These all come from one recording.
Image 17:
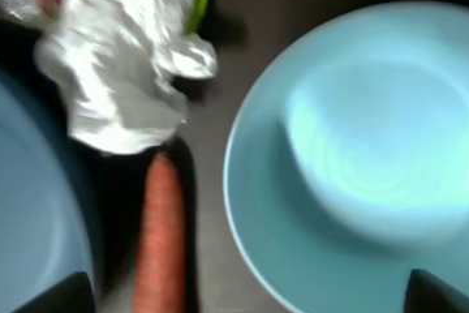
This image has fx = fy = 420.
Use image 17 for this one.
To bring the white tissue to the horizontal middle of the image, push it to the right.
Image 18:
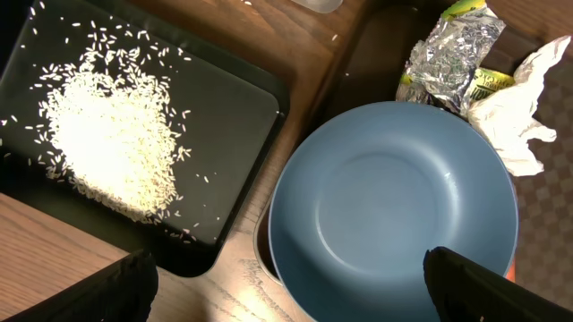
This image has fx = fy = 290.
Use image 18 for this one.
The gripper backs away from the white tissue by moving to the left.
